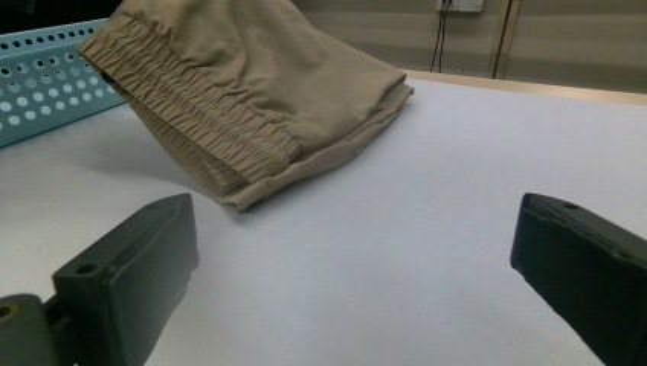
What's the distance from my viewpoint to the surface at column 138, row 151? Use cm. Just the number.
31.9
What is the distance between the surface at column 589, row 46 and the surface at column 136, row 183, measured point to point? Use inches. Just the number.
58.6
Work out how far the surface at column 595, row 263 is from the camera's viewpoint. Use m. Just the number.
0.066
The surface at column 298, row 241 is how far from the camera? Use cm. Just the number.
20.6
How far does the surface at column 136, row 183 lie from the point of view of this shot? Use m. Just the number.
0.272
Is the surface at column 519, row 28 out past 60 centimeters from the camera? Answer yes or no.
Yes.
